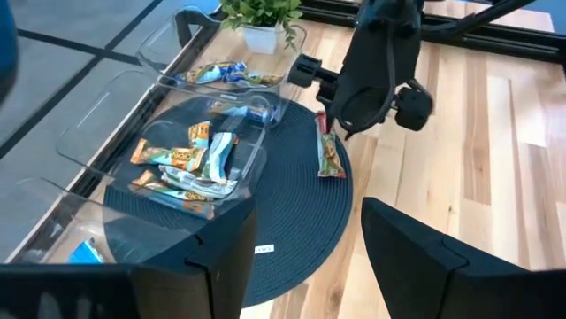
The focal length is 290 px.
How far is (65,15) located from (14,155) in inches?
54.63

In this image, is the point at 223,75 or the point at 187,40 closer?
the point at 223,75

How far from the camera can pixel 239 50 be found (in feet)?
2.043

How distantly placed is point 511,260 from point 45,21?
10.164 ft

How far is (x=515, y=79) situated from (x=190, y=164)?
63.3cm

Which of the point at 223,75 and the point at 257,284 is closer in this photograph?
the point at 257,284

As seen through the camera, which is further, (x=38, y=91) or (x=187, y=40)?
(x=38, y=91)

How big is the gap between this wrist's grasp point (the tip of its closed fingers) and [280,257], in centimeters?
29.5

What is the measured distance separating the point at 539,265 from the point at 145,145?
601 millimetres

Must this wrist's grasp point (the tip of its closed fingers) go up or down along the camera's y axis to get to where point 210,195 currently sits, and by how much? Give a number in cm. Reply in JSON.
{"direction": "down", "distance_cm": 2.7}

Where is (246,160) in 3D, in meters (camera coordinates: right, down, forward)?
(-0.063, -0.003, 0.464)

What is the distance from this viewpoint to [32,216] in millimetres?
393

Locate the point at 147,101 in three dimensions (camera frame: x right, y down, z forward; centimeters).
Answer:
(-25.2, -11.2, 52.2)

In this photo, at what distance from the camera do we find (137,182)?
1.385ft

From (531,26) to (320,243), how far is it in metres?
0.690

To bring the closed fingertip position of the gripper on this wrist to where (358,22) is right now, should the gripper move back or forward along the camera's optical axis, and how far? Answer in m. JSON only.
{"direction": "forward", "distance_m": 0.136}

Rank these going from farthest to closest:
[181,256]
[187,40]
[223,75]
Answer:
[187,40] → [223,75] → [181,256]

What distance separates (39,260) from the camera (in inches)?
15.15

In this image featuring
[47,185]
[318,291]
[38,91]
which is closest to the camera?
[318,291]

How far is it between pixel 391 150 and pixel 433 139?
80 millimetres

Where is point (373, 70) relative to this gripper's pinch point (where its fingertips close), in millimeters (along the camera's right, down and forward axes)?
(72, -104, 154)

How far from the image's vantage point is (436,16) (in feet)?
2.103

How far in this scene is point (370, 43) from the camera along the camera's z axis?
0.808 feet

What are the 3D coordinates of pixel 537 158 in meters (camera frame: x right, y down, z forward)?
(0.411, -0.007, 0.462)

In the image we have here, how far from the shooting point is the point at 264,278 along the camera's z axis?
1.214ft

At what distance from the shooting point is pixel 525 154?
46.5cm

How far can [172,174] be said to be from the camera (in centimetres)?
40.6
